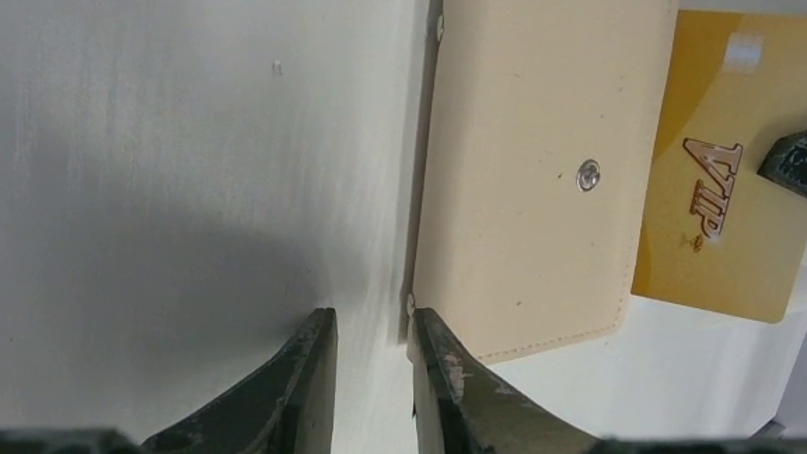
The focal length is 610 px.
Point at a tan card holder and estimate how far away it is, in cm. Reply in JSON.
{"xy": [555, 48], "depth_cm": 15.3}
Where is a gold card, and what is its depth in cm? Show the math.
Pixel: (765, 69)
Opposite edges: (720, 311), (776, 15)
Size in the image = √((776 - 720)² + (311 - 15)²) = 301 px
Physical size ≈ 8.4 cm
Distance from the camera = focal length · physical size / size in the image = 610 · 8.4 / 301 = 17.0 cm
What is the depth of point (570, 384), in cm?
26.3
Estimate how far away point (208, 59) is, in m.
0.111
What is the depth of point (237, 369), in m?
0.137
